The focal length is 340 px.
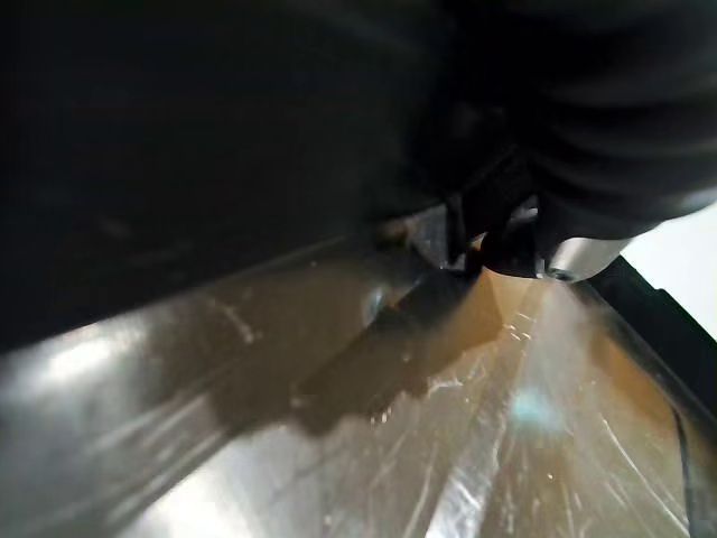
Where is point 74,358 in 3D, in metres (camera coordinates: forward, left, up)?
(0.084, 0.073, -0.019)

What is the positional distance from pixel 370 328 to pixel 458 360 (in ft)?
0.123

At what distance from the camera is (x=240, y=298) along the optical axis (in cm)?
12.4

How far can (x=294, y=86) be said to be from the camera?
6.6 centimetres

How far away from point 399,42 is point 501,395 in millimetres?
118

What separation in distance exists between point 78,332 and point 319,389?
0.190 feet

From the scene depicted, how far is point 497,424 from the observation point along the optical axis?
119mm

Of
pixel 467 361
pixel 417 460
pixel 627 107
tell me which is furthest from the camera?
pixel 467 361

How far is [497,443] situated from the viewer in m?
0.115

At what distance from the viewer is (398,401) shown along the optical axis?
0.101 m

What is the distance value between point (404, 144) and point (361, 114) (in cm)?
2.7

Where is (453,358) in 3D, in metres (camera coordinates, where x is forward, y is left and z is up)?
(0.124, -0.031, -0.028)

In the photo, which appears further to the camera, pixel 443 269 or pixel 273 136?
pixel 443 269

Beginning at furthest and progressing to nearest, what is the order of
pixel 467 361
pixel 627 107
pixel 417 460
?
pixel 467 361 > pixel 417 460 > pixel 627 107

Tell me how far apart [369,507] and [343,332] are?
4.7 cm

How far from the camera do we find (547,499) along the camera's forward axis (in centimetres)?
11.5

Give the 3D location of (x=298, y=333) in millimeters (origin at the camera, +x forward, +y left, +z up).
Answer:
(112, 23, -18)

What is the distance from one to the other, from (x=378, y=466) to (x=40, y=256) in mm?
85

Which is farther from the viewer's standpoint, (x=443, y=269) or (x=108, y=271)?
(x=443, y=269)

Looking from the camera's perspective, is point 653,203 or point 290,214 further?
point 290,214

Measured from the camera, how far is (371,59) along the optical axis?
7.2cm

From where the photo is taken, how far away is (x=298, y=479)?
77 mm

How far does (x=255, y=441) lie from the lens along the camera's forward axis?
0.079 metres
